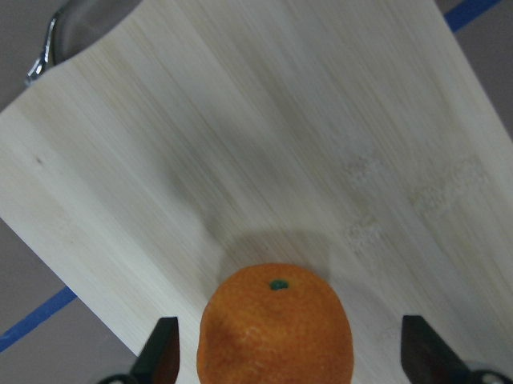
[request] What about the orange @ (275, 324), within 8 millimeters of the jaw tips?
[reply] no
